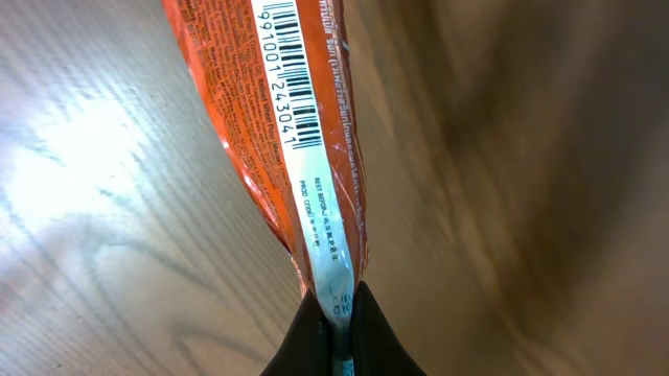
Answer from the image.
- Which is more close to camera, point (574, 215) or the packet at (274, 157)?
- The packet at (274, 157).
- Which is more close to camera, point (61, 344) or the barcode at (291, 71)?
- The barcode at (291, 71).
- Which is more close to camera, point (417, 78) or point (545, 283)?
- Point (417, 78).
